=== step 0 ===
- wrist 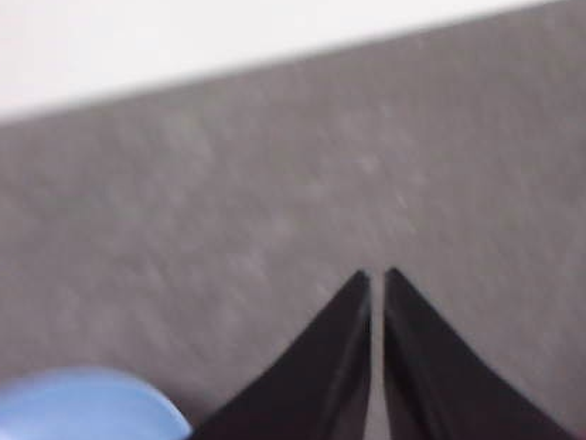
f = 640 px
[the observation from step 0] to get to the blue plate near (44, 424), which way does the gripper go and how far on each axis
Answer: 16.5 cm to the left / 17.7 cm down / 14.3 cm forward.
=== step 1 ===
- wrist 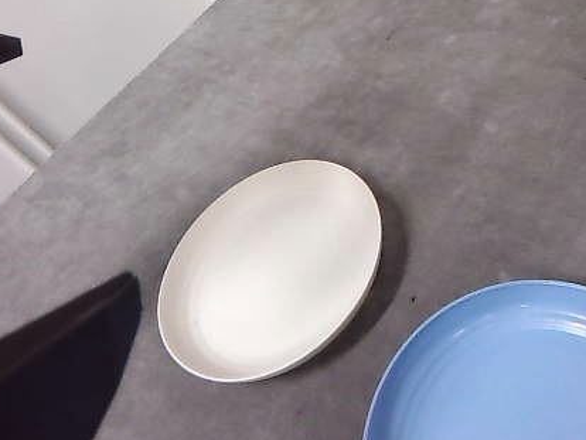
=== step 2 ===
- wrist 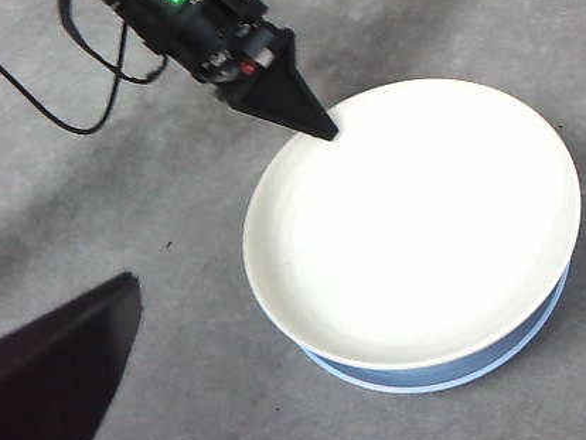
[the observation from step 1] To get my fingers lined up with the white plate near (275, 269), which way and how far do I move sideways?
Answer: 8.2 cm to the left.
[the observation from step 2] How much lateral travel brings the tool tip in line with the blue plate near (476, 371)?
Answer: 5.6 cm to the right.
